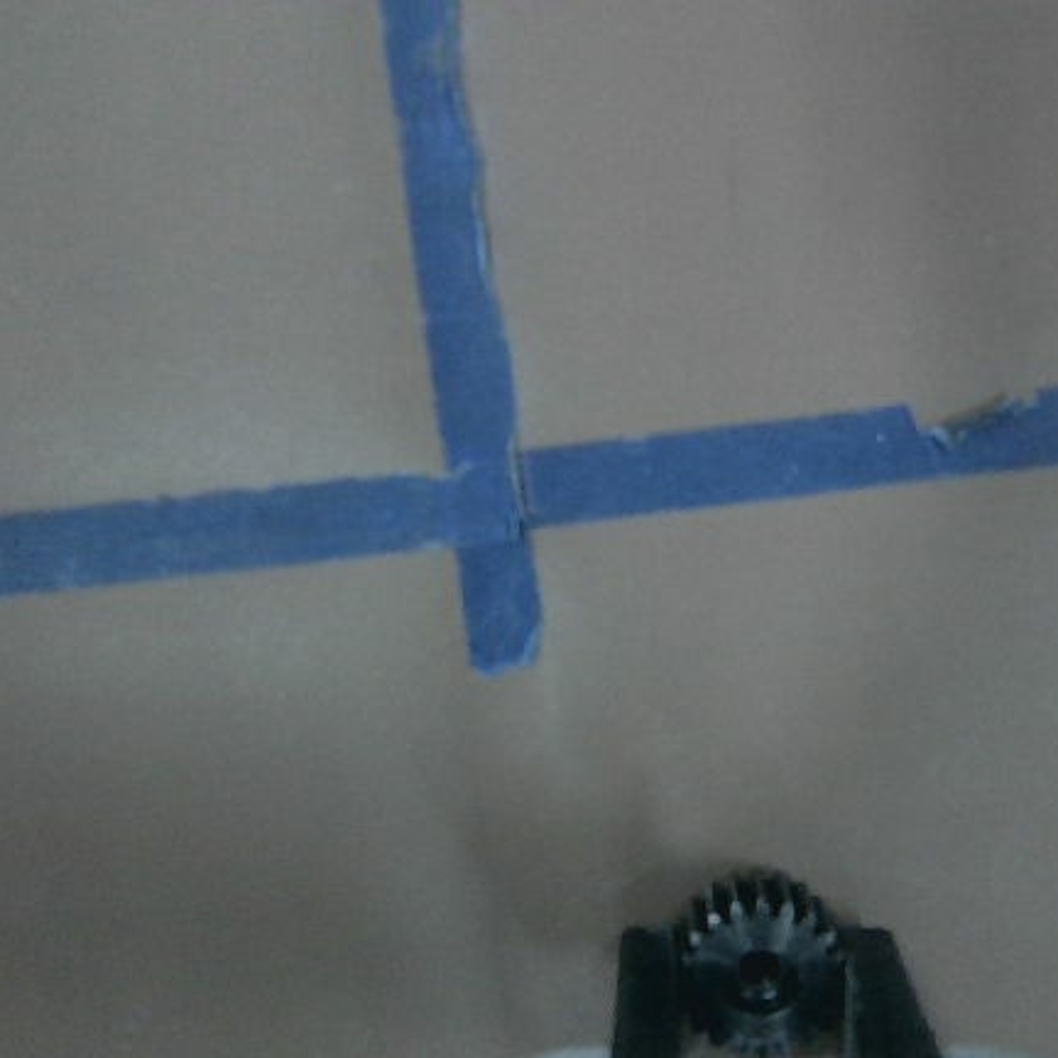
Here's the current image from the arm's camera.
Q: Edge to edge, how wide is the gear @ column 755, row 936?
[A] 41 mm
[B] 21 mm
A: B
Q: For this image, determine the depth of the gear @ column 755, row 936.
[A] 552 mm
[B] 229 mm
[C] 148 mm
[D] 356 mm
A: C
